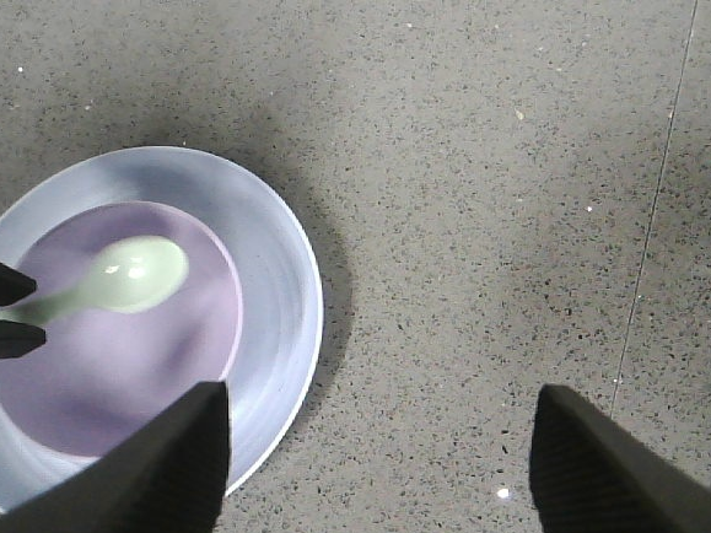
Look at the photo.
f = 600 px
Determine if the end effector, advanced 50 centimetres along its pointing direction, would still be short of the plate seen at x=264, y=238.
1. Yes 2. No
-> 2
The plate seen at x=264, y=238, relative to the gripper: left side or right side?
1. right 2. left
-> 2
